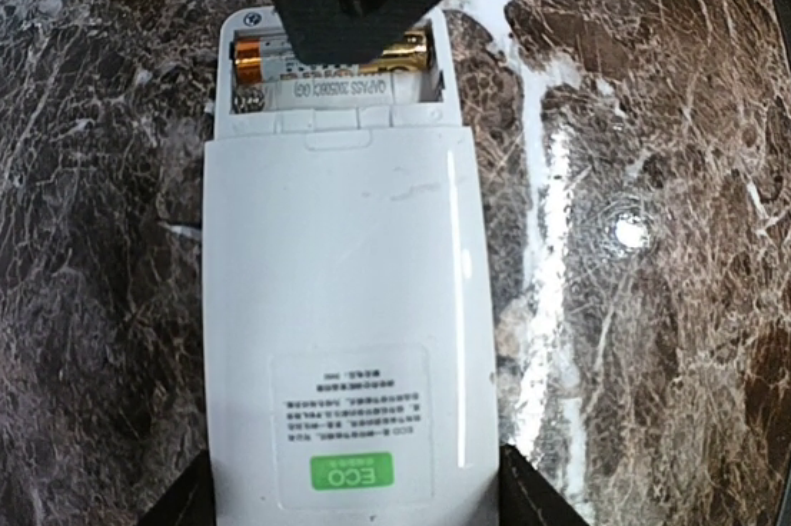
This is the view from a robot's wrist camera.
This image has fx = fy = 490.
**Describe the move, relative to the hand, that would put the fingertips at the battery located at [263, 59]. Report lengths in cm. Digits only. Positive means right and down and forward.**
(-2.1, -7.6, +4.5)

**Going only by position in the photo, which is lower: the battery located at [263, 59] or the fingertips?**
the fingertips

